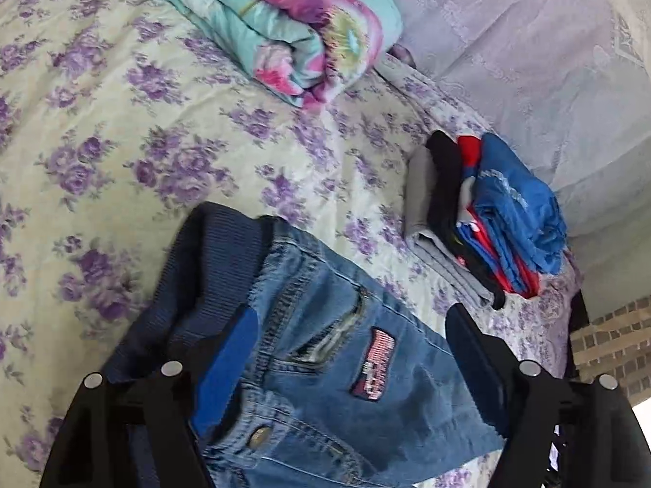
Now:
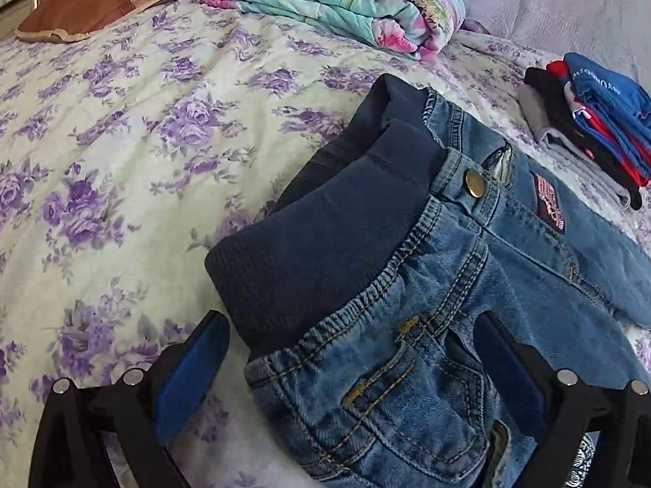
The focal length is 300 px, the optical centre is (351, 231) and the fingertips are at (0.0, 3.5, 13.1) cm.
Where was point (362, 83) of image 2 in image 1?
[182, 178]
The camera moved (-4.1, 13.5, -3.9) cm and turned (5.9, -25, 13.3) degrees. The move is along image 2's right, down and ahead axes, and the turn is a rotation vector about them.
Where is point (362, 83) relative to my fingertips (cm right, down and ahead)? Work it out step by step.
Same point in image 1: (182, 178)
Lens distortion: too large to triangulate
Depth by eye ≈ 24.9 cm
Right of the camera ≈ 1.0 cm
Down from the camera ≈ -13.5 cm
From the fingertips = (right, down, depth) − fingertips = (1.0, -13.5, 24.9) − (0.0, 3.5, 13.1) = (1.0, -17.0, 11.8) cm
Would closing now pinch that exact spot? no
